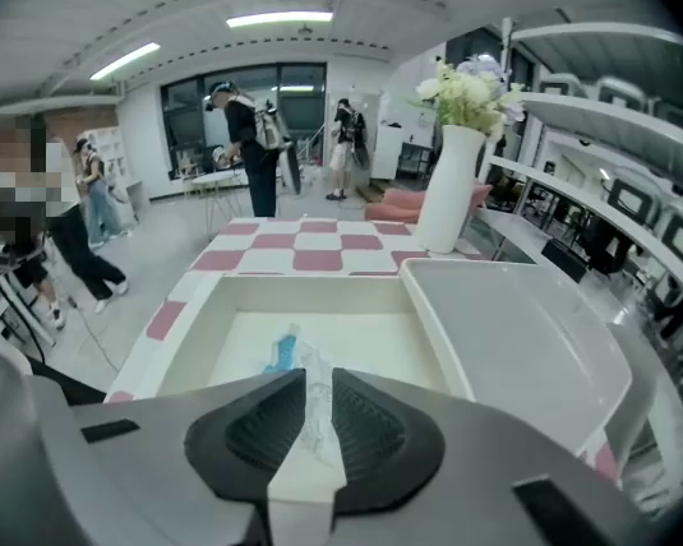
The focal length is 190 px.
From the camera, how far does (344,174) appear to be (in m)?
3.06

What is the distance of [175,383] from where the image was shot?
99 millimetres

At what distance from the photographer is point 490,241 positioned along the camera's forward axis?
69.80 inches

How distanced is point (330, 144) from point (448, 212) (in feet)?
13.08

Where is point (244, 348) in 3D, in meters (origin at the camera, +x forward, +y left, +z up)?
(0.176, 0.099, -0.079)

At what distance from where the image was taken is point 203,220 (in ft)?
8.02

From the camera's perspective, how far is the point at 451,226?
355 mm

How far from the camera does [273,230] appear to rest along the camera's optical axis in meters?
0.41

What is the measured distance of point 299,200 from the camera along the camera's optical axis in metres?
3.21

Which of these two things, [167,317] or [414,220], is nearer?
[167,317]

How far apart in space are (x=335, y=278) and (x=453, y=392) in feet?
0.46

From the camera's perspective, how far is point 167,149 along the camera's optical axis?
2870mm

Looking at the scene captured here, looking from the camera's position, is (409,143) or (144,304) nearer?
(144,304)

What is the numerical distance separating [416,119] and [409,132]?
339 mm

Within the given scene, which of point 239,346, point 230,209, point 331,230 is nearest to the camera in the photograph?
point 239,346

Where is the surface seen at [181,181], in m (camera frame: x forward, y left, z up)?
(3.206, 3.492, 2.074)

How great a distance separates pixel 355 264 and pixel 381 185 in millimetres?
3762

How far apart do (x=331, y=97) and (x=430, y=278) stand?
4.20 m

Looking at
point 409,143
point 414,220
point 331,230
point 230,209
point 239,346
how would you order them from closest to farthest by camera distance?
1. point 239,346
2. point 331,230
3. point 414,220
4. point 230,209
5. point 409,143

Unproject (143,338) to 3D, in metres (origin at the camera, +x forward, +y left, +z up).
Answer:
(0.161, 0.244, -0.083)

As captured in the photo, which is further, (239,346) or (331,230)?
(331,230)

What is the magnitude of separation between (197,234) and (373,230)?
2601 millimetres

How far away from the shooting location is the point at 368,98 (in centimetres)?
286.4
